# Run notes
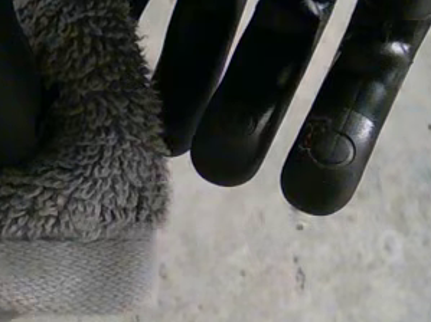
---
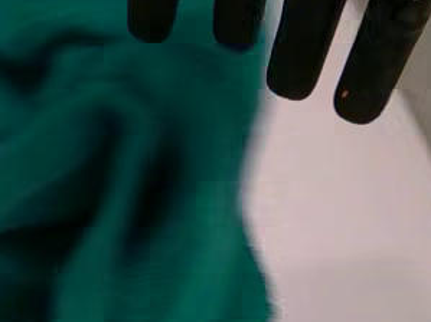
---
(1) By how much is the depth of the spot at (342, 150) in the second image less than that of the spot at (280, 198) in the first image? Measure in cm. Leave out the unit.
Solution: 18.0
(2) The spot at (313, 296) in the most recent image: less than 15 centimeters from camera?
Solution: Nope.
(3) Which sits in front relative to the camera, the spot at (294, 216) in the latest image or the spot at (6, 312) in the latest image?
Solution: spot at (6, 312) in the latest image
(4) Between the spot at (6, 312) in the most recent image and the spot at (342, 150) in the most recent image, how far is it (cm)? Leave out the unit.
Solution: 34.7
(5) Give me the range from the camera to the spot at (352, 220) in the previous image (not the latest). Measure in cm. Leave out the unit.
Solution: 71.9
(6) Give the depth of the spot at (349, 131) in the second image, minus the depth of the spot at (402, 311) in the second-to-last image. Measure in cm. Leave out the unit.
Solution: -20.8
